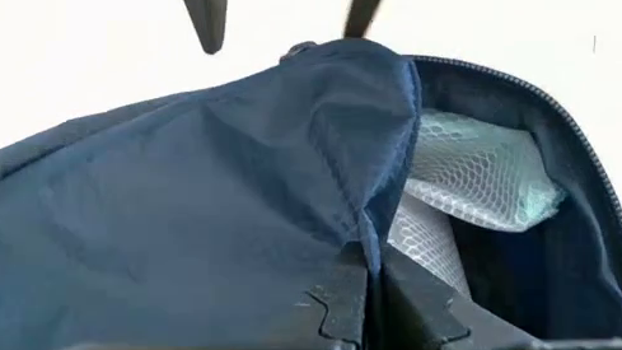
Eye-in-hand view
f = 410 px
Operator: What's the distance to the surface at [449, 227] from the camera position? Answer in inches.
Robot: Approx. 5.5 inches.
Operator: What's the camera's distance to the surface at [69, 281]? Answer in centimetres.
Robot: Approx. 14.2 centimetres.
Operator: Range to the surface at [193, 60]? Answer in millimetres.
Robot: Approx. 250 millimetres.
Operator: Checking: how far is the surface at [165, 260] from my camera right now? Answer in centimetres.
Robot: Approx. 13.7 centimetres.
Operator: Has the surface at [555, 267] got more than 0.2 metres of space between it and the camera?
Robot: No.
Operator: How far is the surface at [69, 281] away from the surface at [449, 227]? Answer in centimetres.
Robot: Approx. 13.1 centimetres.
